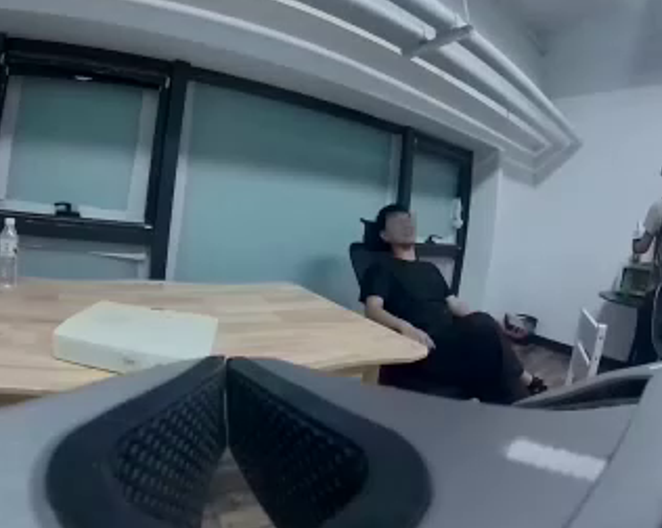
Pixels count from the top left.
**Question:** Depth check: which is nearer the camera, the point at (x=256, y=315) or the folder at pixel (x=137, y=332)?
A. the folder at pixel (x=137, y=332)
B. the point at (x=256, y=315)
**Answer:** A.

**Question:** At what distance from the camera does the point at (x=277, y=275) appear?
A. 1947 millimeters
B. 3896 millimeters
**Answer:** A.

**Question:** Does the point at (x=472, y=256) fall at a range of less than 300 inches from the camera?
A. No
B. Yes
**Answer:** B.

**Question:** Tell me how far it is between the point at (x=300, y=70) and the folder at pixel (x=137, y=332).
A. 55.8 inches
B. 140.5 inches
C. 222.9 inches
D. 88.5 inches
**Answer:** A.

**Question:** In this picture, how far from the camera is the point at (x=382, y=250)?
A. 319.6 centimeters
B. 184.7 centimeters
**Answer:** B.

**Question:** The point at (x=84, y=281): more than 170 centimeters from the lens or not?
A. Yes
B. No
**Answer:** B.

